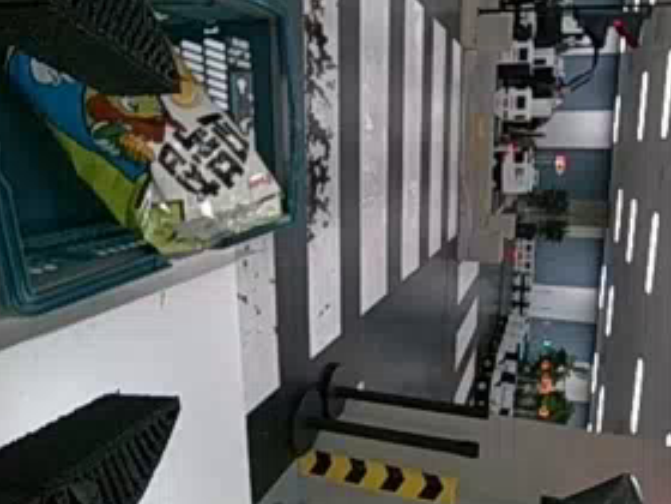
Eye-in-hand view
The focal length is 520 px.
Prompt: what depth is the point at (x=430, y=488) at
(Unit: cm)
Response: Approximately 242.8 cm

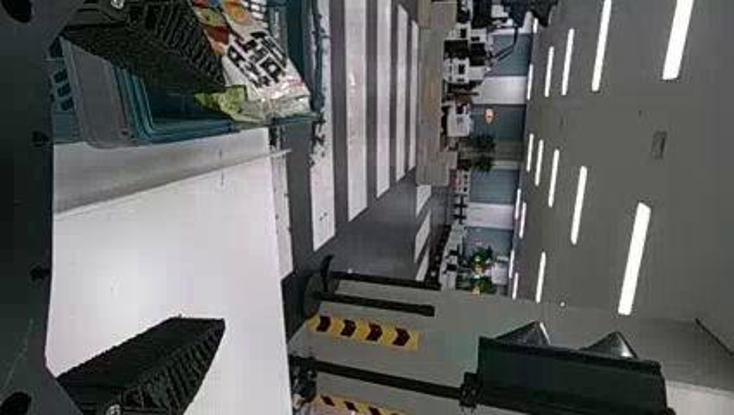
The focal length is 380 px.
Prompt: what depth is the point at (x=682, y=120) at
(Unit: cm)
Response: Approximately 309.9 cm

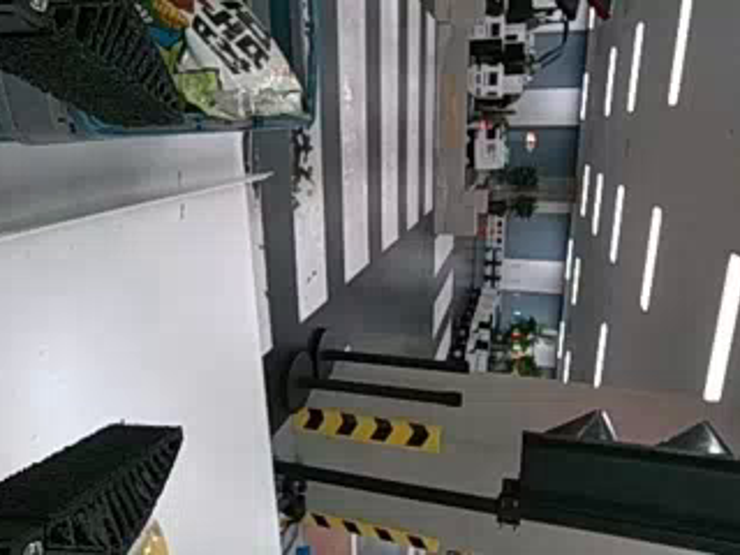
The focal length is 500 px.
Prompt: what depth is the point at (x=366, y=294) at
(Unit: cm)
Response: Approximately 393.6 cm

